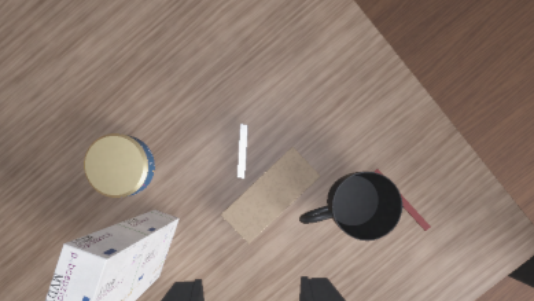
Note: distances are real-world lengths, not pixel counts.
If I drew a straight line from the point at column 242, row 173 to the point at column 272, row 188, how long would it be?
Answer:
about 1.8 inches
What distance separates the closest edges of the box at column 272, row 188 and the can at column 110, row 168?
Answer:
about 4.3 inches
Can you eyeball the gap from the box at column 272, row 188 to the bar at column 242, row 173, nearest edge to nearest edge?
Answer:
about 0.5 inches
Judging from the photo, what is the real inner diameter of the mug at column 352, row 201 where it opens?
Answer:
about 3.1 inches
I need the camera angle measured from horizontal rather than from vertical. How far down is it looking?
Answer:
about 87 degrees
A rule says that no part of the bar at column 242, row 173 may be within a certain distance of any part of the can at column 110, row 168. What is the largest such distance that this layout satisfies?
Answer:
about 4.6 inches
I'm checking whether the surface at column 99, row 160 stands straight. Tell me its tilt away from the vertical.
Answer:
about 90 degrees
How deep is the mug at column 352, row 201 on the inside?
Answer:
about 2.5 inches
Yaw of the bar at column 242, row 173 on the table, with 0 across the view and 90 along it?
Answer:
about 86 degrees
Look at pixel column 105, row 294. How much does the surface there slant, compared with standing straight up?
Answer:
about 0 degrees
